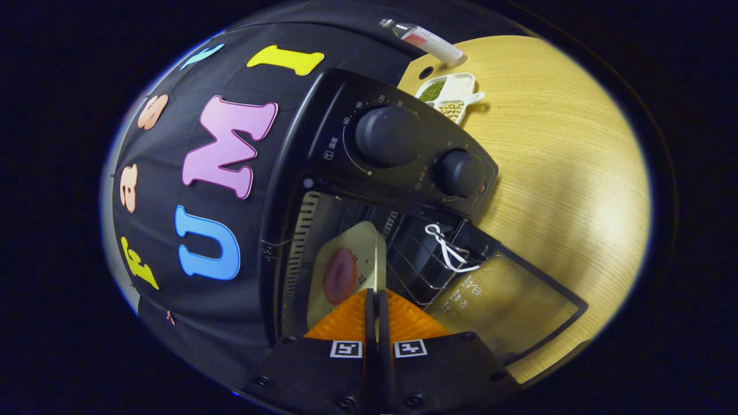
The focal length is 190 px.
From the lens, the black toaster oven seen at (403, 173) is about 11.2 cm away.
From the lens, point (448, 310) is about 19.5 cm away.
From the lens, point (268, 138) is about 49.4 cm away.
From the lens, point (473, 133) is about 21.5 cm away.
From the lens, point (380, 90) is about 8.4 cm away.
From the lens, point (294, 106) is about 48.9 cm away.
